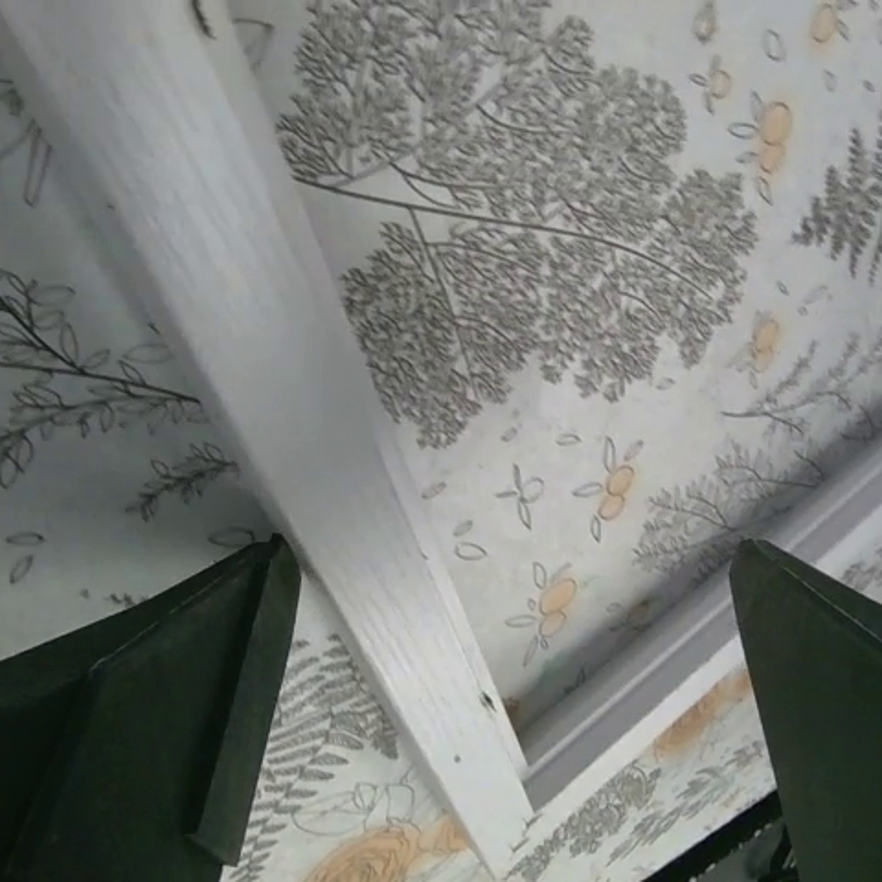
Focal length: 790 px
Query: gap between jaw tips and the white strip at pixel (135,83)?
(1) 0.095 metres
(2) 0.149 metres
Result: 1
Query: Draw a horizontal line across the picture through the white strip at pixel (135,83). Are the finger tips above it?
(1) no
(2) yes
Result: 1
